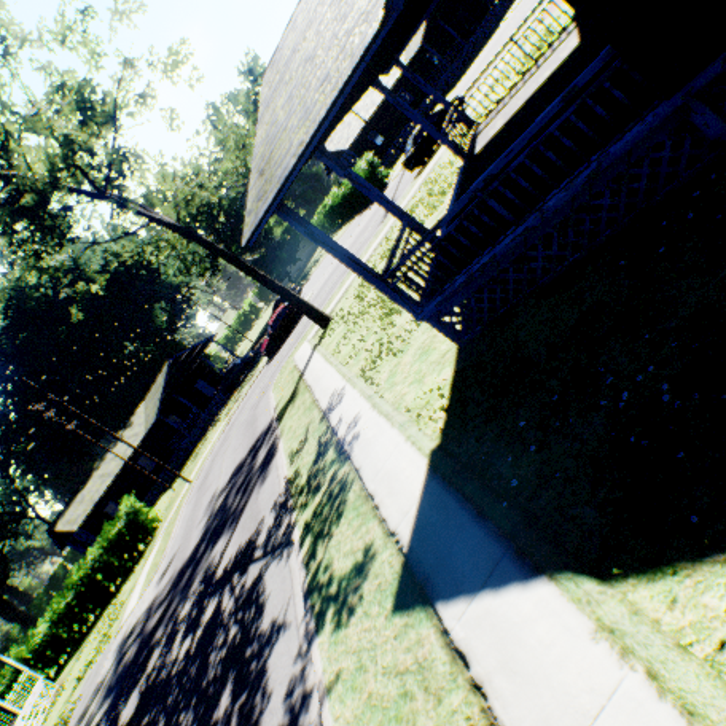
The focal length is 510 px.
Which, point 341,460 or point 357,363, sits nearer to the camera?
point 341,460

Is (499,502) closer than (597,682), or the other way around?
(597,682)

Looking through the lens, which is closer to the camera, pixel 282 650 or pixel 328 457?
pixel 282 650

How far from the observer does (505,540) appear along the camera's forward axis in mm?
5805

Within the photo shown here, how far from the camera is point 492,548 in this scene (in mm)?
5897

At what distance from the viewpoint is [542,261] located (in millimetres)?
9288

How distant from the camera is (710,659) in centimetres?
369

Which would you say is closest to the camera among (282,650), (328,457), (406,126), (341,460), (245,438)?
(282,650)

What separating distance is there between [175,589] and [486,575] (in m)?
16.0

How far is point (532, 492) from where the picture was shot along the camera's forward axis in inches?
238

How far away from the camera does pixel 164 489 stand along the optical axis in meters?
47.3

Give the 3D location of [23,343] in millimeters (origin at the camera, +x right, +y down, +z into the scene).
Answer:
(-40043, -2357, 57061)

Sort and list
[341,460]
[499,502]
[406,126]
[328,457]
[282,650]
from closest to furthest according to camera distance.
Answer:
[499,502]
[282,650]
[341,460]
[328,457]
[406,126]

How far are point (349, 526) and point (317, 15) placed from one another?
9343 millimetres

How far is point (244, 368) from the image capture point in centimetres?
4568

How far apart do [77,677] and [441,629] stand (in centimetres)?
2727

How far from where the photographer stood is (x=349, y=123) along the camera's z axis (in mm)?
51635

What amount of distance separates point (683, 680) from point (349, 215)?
5713cm

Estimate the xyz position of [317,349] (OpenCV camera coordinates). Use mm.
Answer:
(-2096, -637, 22565)

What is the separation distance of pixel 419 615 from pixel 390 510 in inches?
86.5

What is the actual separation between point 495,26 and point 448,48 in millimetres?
7055

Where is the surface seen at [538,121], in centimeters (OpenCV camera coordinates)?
(237, -330, 696)

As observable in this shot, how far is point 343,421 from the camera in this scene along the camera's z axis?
13.2 m
